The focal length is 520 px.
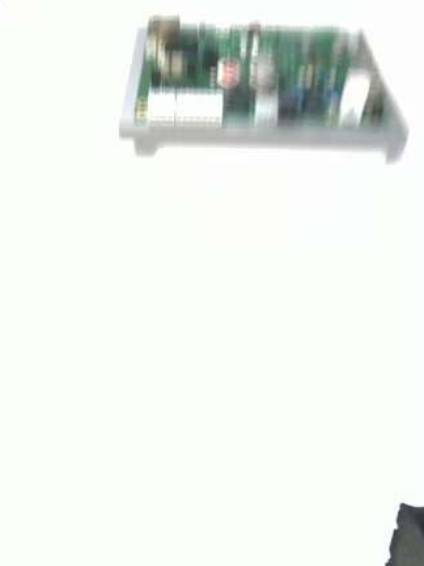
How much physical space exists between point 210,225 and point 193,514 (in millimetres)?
263

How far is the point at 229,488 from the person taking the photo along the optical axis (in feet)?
1.127

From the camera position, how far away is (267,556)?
32.0cm

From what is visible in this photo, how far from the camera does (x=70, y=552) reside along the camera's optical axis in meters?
0.313

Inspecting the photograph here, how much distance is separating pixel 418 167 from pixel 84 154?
357 millimetres

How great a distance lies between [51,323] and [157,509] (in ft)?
0.565

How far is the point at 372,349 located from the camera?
16.44 inches

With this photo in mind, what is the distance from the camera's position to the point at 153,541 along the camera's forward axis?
32.0cm

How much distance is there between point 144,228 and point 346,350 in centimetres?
21.3

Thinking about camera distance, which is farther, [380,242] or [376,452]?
[380,242]

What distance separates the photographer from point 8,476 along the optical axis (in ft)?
1.112

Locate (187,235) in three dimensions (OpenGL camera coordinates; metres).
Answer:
(-0.023, 0.044, -0.484)

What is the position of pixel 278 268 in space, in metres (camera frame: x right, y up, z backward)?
(0.058, 0.013, -0.465)

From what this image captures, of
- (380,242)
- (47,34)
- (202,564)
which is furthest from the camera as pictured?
(47,34)

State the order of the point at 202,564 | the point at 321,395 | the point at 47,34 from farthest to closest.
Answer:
the point at 47,34 > the point at 321,395 > the point at 202,564

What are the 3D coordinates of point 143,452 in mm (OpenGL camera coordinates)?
(-48, -119, -355)

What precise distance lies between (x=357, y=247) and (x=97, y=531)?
1.074ft

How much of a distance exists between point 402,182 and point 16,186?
398mm

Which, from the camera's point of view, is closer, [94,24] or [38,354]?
[38,354]

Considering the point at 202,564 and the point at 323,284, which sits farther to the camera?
the point at 323,284

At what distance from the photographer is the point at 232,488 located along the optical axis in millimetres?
344

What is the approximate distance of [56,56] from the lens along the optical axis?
2.177 feet

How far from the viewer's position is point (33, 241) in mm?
469
